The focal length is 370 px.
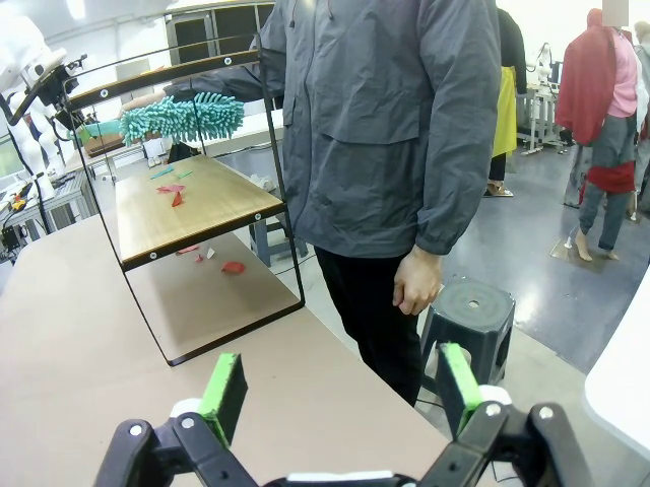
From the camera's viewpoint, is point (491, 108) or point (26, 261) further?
point (26, 261)

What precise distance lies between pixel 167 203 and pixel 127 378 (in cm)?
26.3

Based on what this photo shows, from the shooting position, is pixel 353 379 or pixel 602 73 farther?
pixel 602 73

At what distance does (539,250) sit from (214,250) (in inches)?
78.45

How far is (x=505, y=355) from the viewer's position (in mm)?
1207

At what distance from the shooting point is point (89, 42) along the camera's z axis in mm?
4442

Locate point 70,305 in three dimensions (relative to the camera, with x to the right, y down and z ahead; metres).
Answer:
(-0.522, 0.108, 0.655)

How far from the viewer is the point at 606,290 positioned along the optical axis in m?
1.533

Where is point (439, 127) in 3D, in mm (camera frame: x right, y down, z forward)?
(171, -181, 487)

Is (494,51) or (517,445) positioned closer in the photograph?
(517,445)

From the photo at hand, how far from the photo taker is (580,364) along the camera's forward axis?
3.971ft

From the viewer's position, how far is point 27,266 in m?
0.922

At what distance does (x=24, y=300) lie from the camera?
2.334 feet

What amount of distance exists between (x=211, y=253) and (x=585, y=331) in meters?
1.599

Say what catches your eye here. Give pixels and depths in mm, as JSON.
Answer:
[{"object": "stool", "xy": [469, 308], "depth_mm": 1108}, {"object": "shelf", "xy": [192, 198], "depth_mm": 528}]

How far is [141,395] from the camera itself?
16.27 inches

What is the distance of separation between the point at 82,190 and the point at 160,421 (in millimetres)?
2297

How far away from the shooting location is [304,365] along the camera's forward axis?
16.76 inches
